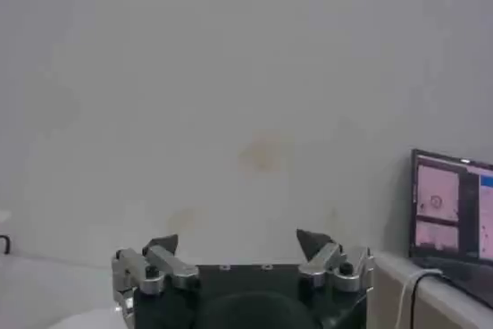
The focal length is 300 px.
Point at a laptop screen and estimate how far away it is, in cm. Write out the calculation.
Location: (460, 209)
Edges: (458, 259), (461, 158)
Span in the image = sqrt((461 - 458)^2 + (259 - 158)^2) = 101 px
True span: about 22.4 cm
Depth = focal length * true span / span in the image = 300 * 22.4 / 101 = 66.5 cm
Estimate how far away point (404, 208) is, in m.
0.69
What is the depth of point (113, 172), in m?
0.62
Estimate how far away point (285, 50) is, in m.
0.62
